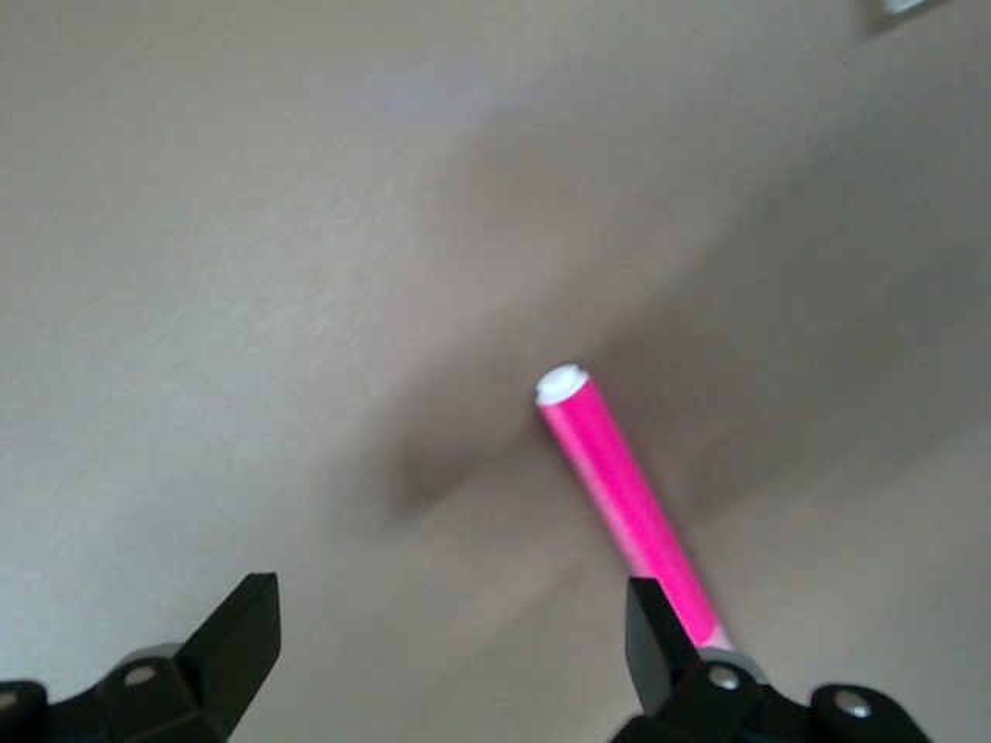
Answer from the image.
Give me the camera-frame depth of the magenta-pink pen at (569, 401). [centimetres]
17.1 centimetres

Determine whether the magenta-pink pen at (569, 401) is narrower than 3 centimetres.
yes

